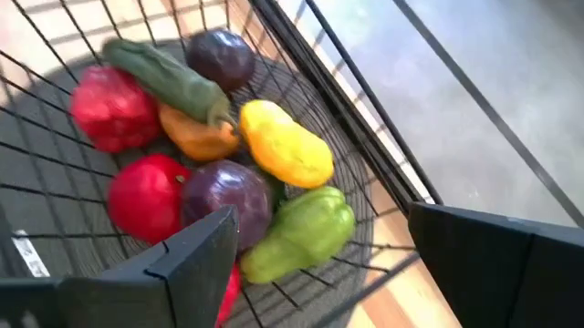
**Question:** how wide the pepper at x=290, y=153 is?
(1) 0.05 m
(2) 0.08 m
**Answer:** (1)

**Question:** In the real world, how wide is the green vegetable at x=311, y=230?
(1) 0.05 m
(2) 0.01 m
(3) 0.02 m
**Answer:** (1)

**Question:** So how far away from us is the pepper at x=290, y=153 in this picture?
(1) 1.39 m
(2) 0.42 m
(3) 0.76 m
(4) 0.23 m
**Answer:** (4)

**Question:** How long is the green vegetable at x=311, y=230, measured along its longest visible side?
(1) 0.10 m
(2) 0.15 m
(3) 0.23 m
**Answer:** (1)

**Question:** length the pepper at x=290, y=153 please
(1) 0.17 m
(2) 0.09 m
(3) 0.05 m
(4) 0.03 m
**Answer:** (2)

